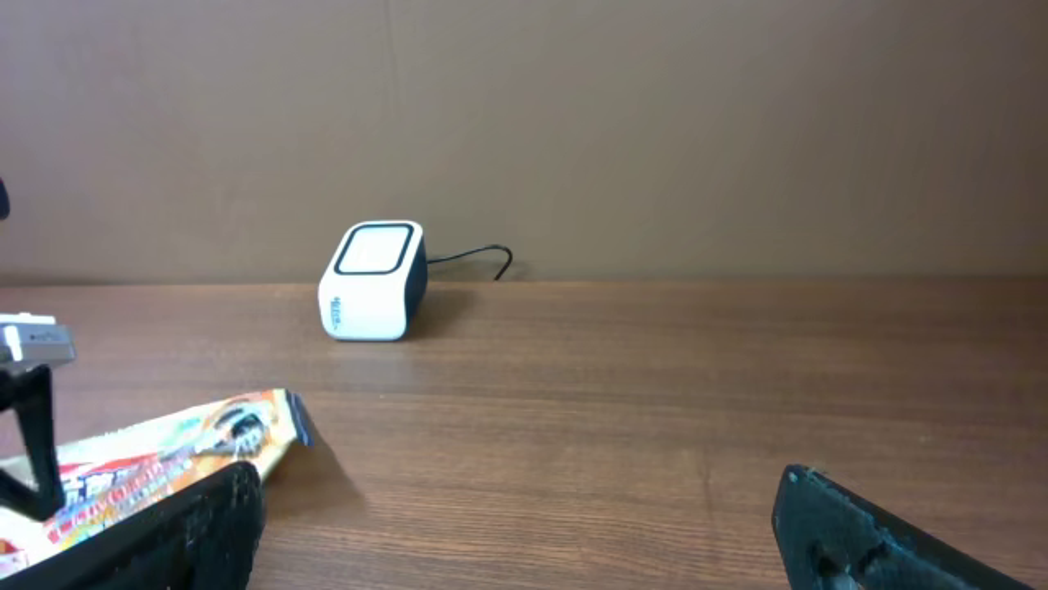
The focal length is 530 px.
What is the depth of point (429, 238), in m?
0.647
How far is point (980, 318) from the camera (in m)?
0.487
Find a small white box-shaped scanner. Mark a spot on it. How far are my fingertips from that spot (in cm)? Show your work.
Where the fingertips would meet: at (518, 488), depth ≈ 9.5 cm
Small white box-shaped scanner: at (372, 284), depth ≈ 51.1 cm
Ahead = object depth - fingertip depth = 51.1 - 9.5 = 41.6 cm
Right of the fingertips ≈ -14.1 cm
Down from the fingertips ≈ -4.3 cm
Distance = √(ahead² + right² + down²) = √(41.6² + (-14.1)² + (-4.3)²) = 44.1 cm
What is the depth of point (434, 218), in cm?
63.5
